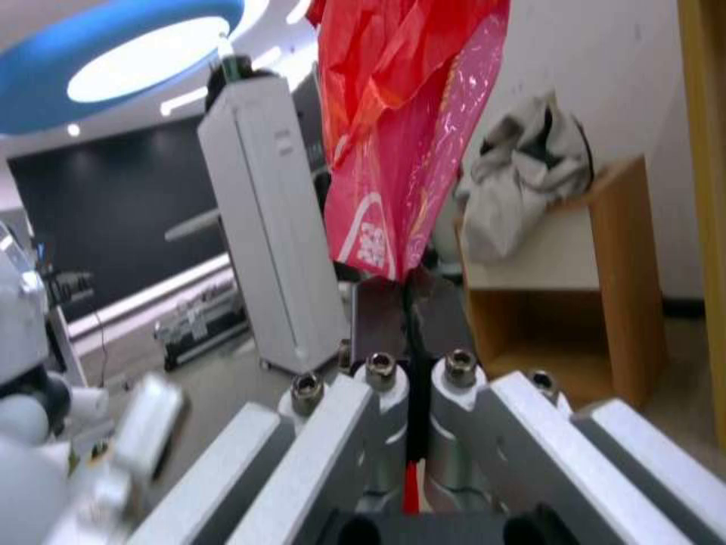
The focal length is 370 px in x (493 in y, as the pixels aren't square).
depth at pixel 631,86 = 109.7cm
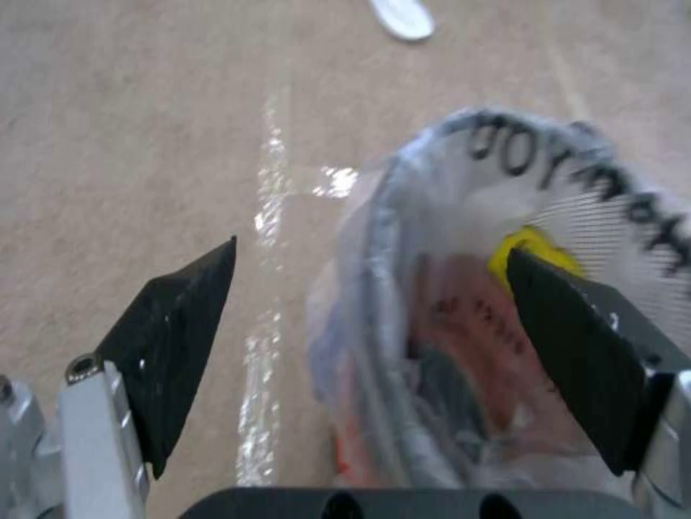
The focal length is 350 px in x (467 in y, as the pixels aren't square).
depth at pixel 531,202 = 26.7cm
